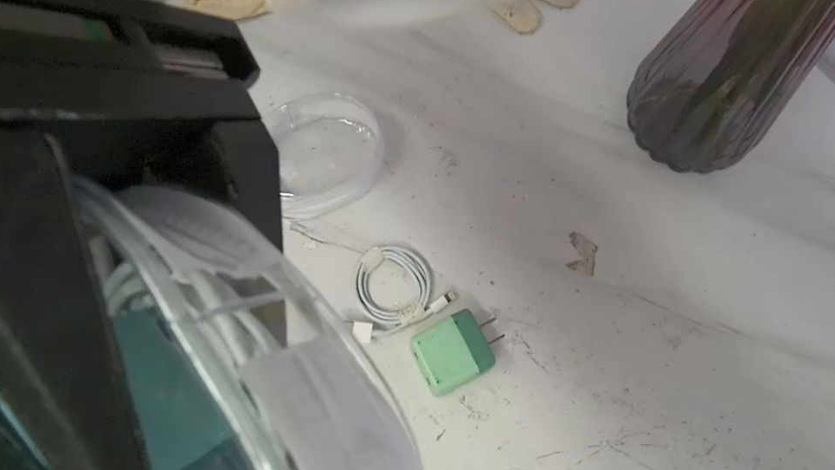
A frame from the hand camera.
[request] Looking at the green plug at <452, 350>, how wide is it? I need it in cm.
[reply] 4.8
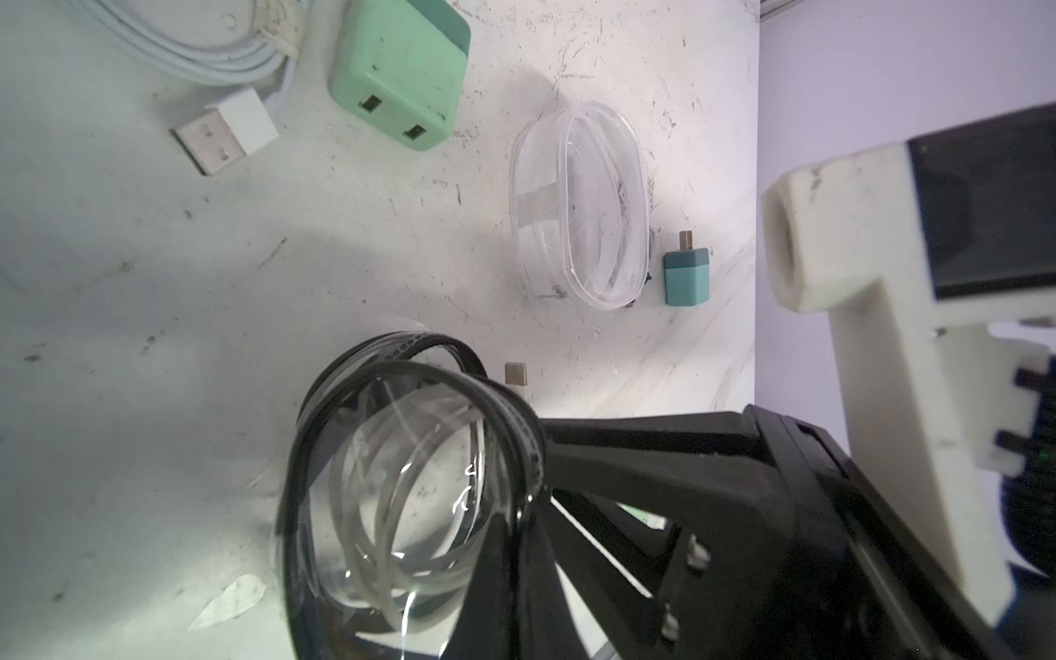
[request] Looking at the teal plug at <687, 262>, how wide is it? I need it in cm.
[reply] 3.9
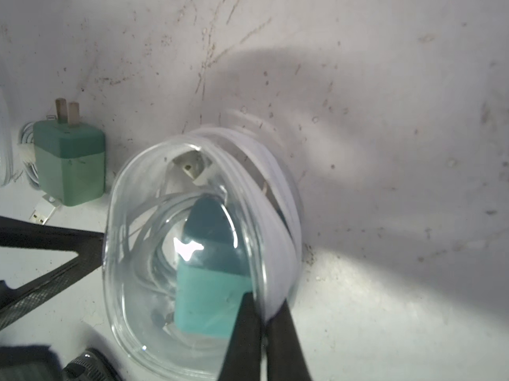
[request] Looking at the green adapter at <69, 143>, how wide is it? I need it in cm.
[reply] 4.4
